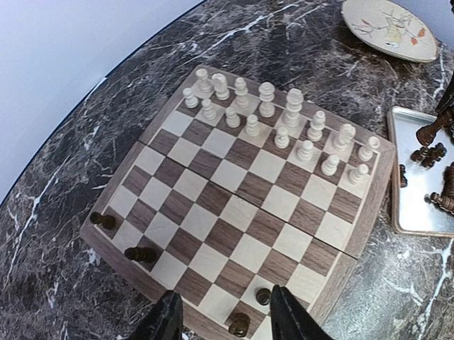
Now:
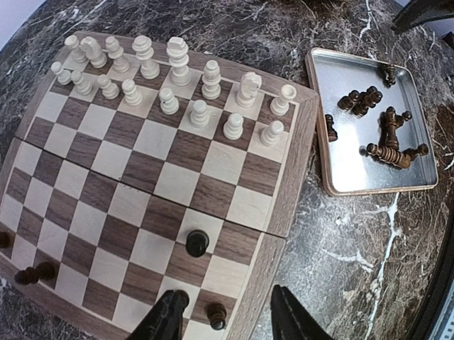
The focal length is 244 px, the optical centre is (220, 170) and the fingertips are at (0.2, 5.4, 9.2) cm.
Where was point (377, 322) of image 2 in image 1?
out of view
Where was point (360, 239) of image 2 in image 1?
[415, 274]
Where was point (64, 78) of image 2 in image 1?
[192, 102]
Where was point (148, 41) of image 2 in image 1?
[272, 88]
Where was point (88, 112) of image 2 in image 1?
[211, 134]
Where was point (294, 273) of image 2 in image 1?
[357, 293]
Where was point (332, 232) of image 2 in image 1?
[393, 264]
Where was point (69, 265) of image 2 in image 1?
[171, 253]
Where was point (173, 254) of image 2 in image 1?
[268, 258]
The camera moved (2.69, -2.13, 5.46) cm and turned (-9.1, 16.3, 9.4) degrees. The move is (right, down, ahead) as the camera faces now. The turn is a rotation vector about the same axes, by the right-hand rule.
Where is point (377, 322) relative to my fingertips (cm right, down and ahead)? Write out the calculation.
Match in image 1: out of view, so can't triangulate
Depth ~ 19.7 cm
Right of the camera ~ 17.6 cm
Down from the camera ~ 17.1 cm
Offset = (right, down, depth) - fingertips = (17.6, 17.1, 19.7) - (0.2, 5.4, 9.2) = (17.4, 11.7, 10.5) cm
Would closing now pinch that exact spot? no
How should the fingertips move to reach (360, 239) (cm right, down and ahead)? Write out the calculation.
Match in image 1: (415, 274)
Lens distortion: too large to triangulate
Depth ~ 21.6 cm
Right of the camera ~ 14.3 cm
Down from the camera ~ 7.0 cm
Offset = (right, down, depth) - fingertips = (14.3, 7.0, 21.6) - (0.2, 5.4, 9.2) = (14.1, 1.6, 12.4) cm
Would closing now pinch that exact spot? no
